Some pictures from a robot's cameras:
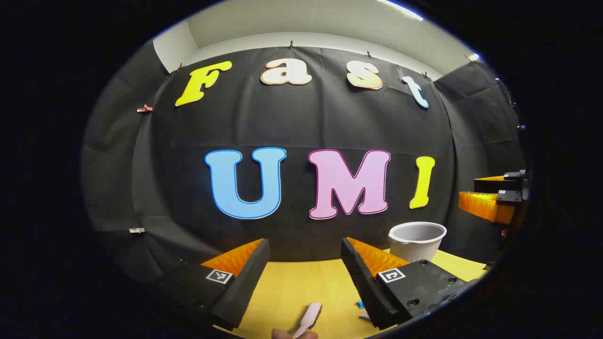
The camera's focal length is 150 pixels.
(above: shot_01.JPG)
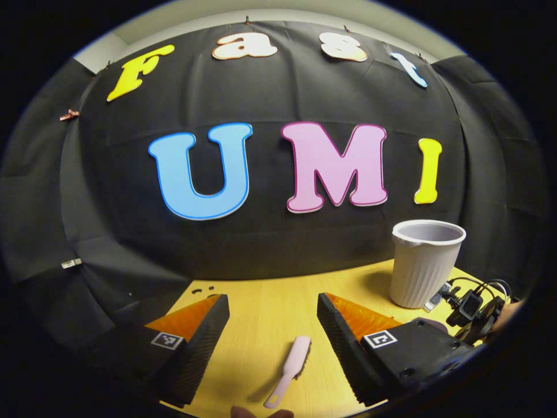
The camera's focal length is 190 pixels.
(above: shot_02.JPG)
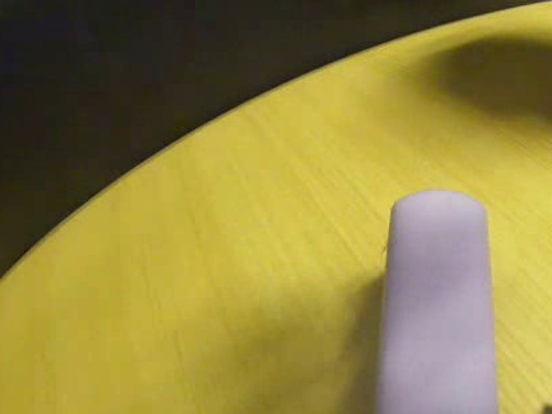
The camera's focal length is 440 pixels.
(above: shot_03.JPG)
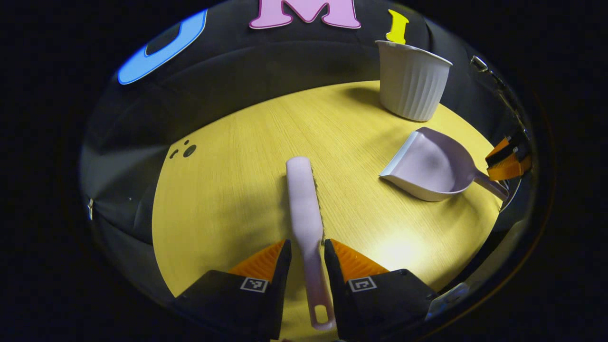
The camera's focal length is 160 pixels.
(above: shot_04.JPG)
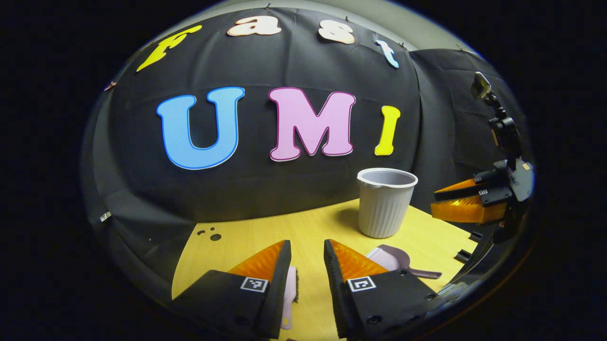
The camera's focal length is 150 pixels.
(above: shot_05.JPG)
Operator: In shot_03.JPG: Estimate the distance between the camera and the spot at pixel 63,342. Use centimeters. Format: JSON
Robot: {"result_cm": 26.3}
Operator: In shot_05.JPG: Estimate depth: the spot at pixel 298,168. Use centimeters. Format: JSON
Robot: {"result_cm": 55.1}
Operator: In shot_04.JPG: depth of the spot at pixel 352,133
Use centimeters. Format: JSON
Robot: {"result_cm": 27.5}
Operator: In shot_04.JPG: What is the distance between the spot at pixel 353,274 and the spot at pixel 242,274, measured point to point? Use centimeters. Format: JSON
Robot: {"result_cm": 7.7}
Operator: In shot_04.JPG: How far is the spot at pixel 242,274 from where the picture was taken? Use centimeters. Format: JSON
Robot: {"result_cm": 7.9}
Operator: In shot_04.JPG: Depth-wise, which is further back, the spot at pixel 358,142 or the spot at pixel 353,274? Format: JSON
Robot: {"result": "spot at pixel 358,142"}
